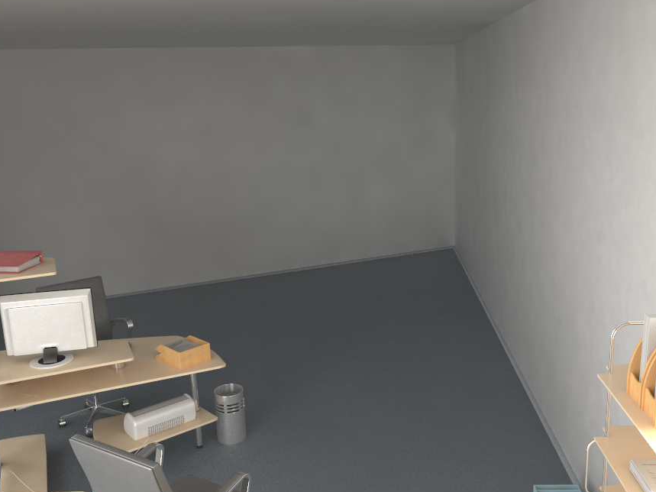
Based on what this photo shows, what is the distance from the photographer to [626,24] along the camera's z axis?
3.17 meters

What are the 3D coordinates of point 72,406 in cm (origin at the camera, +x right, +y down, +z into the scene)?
(-206, 130, 548)

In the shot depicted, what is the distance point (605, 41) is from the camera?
3.47m

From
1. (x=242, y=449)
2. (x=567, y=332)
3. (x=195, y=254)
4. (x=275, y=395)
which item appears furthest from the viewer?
(x=195, y=254)

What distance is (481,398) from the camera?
5328 millimetres

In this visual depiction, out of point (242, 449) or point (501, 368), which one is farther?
point (501, 368)

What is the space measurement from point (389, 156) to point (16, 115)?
190 inches

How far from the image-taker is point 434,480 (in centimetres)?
425

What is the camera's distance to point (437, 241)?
1023 centimetres

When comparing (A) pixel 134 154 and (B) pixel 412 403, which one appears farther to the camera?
(A) pixel 134 154

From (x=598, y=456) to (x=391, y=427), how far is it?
5.21 feet

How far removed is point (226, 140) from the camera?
8.67 meters

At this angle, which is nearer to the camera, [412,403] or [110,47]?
[412,403]

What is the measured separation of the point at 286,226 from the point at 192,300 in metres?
1.74

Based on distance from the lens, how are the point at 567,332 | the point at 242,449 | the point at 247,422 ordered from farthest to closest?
1. the point at 247,422
2. the point at 242,449
3. the point at 567,332

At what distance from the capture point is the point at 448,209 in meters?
10.2

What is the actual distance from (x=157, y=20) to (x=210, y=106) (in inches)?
128

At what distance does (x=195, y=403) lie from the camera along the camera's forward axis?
15.3 feet

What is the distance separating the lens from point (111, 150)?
8.15m

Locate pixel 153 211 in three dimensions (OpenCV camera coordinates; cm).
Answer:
(-218, -43, 848)

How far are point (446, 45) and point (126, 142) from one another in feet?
15.3

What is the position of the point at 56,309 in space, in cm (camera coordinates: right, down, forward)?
(-160, 38, 401)

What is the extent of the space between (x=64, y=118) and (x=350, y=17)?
3970mm
